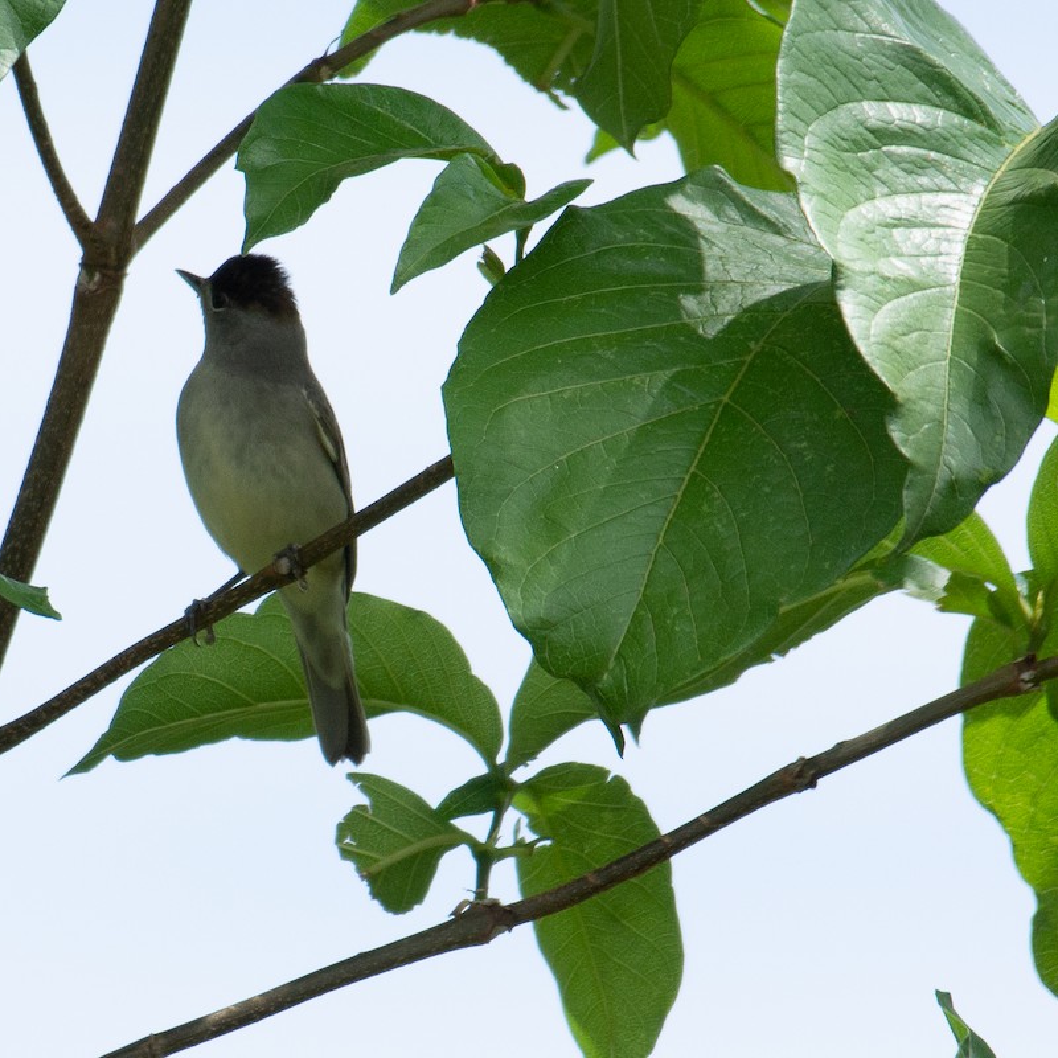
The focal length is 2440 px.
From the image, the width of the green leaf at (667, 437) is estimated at eleven centimetres.
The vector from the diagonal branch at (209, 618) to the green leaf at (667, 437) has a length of fourteen centimetres.
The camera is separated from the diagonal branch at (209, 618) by sixty-five centimetres.
